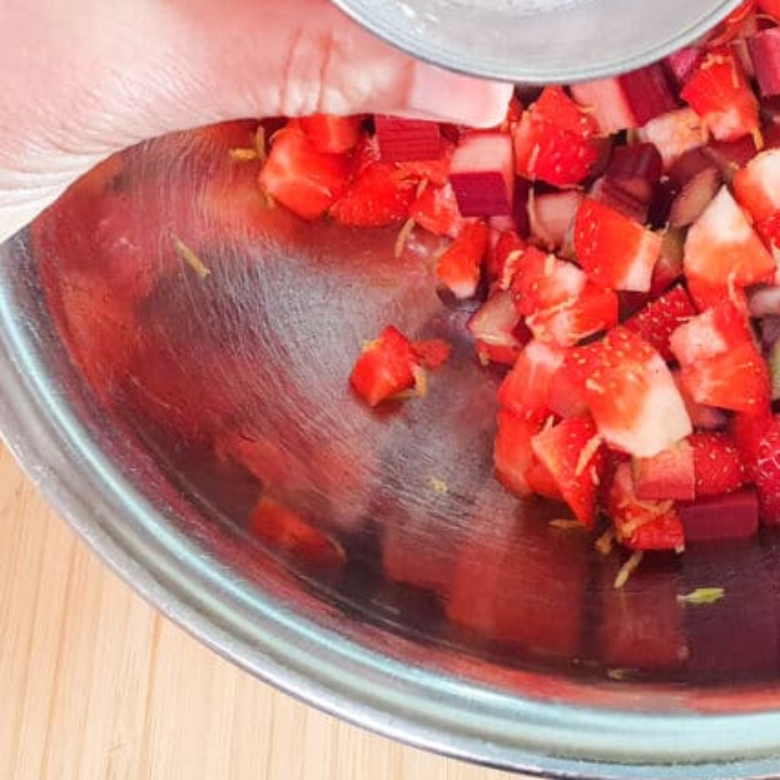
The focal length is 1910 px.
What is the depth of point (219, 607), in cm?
28.3
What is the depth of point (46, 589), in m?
0.349
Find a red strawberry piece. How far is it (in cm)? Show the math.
Location: (631, 392)
Opposite edges: (598, 341), (666, 447)
Size in pixels = sqrt((666 - 598)^2 + (447 - 341)^2) = 126 px
Actual size ≈ 2.2 cm
Depth = focal length * actual size / size in pixels = 1910 * 2.2 / 126 = 33.3 cm
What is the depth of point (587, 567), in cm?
33.0
